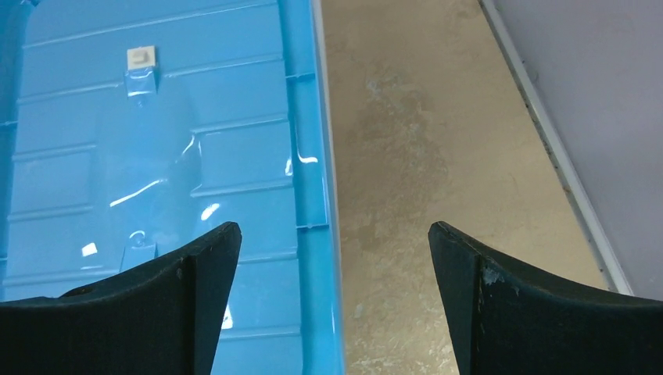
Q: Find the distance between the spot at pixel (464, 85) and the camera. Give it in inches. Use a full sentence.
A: From the viewpoint of this photo, the spot at pixel (464, 85) is 15.3 in away.
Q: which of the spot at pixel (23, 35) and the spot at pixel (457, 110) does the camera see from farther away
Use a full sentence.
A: From the camera's viewpoint, the farther of the spot at pixel (23, 35) and the spot at pixel (457, 110) is the spot at pixel (457, 110).
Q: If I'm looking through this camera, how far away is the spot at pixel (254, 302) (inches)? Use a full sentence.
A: The spot at pixel (254, 302) has a depth from the camera of 7.5 in.
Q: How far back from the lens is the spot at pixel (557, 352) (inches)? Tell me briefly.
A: The depth of the spot at pixel (557, 352) is 2.5 in.
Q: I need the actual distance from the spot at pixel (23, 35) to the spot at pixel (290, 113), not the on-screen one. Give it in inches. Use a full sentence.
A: The spot at pixel (23, 35) and the spot at pixel (290, 113) sit about 8.4 in from each other.
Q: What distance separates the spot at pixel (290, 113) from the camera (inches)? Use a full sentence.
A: Looking through the camera, the spot at pixel (290, 113) is about 8.2 in away.
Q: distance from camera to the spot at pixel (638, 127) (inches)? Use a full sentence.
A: The camera sees the spot at pixel (638, 127) at a depth of 11.9 in.
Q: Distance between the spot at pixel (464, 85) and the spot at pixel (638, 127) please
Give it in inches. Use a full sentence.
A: The distance of the spot at pixel (464, 85) from the spot at pixel (638, 127) is about 6.6 in.
